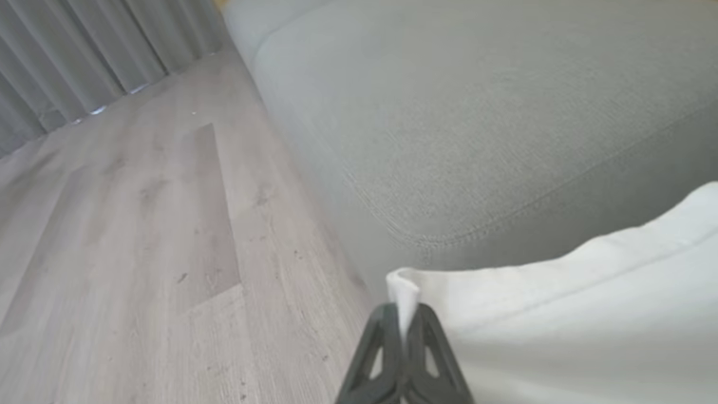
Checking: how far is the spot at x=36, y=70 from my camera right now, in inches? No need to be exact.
about 121 in
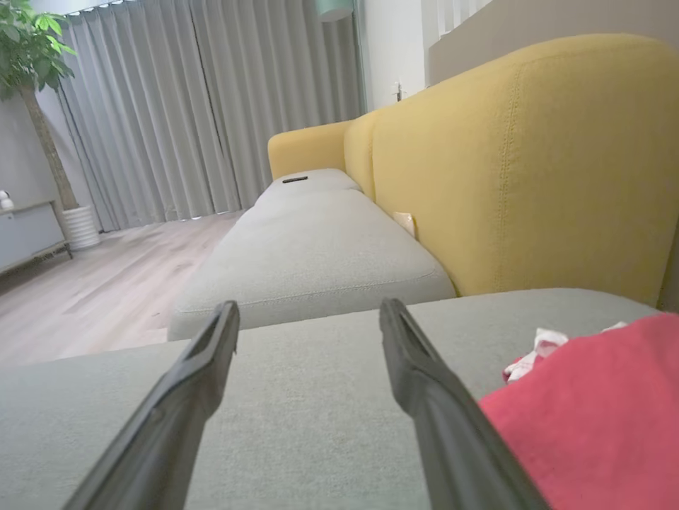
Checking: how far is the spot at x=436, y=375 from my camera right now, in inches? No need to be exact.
about 3 in
